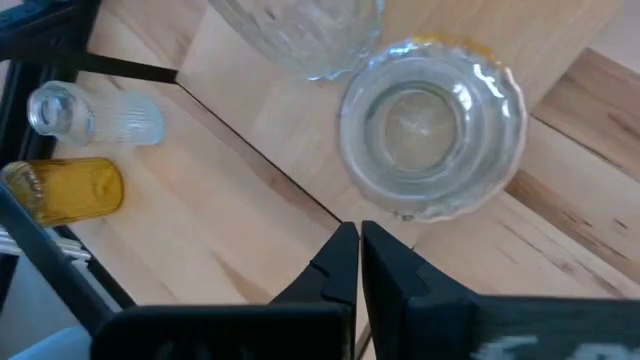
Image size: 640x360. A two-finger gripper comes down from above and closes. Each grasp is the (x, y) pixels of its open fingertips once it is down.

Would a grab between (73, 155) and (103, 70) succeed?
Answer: Yes

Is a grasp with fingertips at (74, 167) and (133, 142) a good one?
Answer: No

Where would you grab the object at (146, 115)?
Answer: [[72, 155], [104, 70]]

